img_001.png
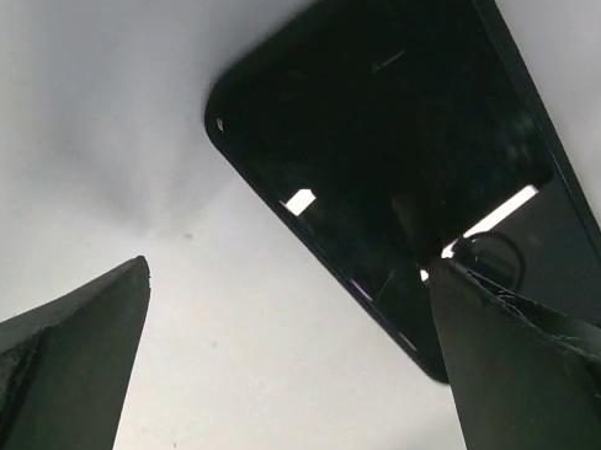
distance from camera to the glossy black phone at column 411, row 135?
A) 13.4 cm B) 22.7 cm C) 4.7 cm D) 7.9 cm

A

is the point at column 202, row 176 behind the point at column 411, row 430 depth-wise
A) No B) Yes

A

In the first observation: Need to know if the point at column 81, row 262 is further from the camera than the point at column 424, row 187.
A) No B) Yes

B

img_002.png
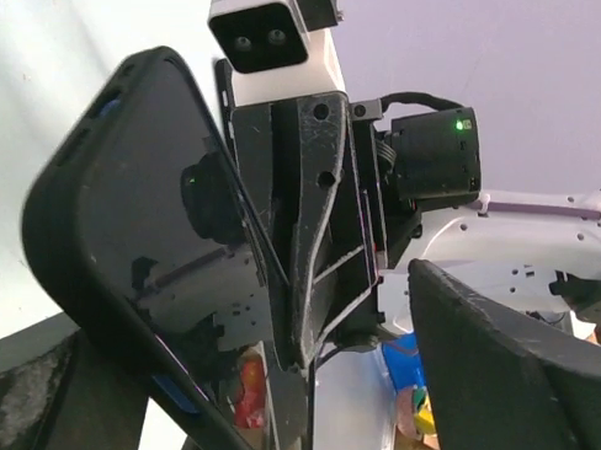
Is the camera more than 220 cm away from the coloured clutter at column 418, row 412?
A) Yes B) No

B

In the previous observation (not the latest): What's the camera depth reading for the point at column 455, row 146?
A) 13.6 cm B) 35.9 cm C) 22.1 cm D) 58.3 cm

A

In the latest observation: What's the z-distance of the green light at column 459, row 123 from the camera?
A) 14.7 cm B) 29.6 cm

B

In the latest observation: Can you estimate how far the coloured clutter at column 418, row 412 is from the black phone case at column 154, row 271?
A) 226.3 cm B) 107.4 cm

B

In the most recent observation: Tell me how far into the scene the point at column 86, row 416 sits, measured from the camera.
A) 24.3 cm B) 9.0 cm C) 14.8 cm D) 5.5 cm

B

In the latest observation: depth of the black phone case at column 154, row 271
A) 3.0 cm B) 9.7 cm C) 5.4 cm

B

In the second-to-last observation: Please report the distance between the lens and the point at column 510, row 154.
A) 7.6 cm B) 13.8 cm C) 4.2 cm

B

